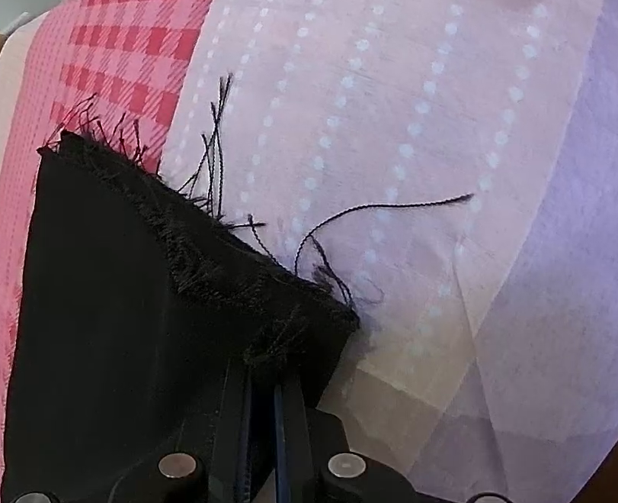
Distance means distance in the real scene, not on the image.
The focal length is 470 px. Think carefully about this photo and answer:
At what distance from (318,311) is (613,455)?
79 millimetres

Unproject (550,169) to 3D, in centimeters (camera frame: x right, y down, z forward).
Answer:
(5.3, -1.8, 9.2)

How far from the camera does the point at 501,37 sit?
0.097 meters

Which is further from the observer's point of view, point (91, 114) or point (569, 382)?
point (91, 114)

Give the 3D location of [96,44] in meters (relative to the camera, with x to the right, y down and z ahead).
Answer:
(-0.120, -0.119, 0.230)

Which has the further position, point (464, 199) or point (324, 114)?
point (324, 114)

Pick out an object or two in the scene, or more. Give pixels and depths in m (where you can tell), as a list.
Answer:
- bedsheet [423, 79]: 0.108 m
- pants [135, 282]

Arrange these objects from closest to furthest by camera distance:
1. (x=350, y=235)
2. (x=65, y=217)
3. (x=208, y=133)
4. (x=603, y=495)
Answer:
(x=603, y=495), (x=350, y=235), (x=208, y=133), (x=65, y=217)

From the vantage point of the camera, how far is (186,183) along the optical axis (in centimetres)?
15.7

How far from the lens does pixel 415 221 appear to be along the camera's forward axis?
11.0 cm

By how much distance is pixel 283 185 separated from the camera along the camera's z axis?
0.132 m

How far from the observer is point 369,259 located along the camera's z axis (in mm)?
116

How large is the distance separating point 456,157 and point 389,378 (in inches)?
2.18

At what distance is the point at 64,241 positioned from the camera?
0.202 m

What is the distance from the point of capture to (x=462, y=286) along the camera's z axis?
10.3cm

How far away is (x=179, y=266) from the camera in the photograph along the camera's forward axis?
0.145 metres

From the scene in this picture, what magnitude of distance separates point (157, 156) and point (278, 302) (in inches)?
3.40
